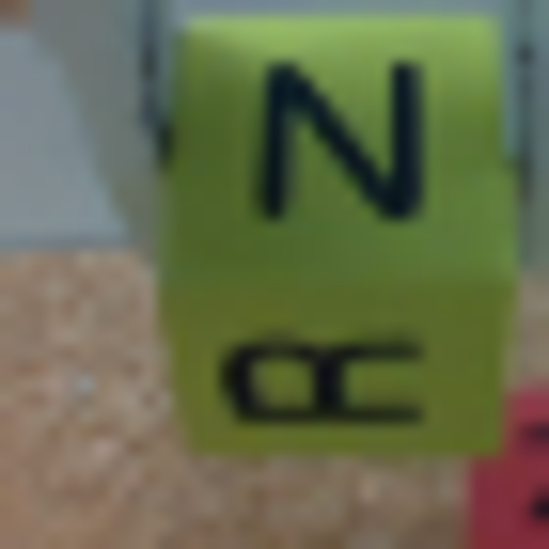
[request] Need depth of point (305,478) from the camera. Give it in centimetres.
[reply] 24 cm.
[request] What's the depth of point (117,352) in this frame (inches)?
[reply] 10 in.
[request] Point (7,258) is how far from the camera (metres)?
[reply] 0.28 m.
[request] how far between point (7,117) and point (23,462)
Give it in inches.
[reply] 2 in.
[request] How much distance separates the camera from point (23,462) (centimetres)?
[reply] 25 cm.
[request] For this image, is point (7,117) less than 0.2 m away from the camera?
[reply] No.
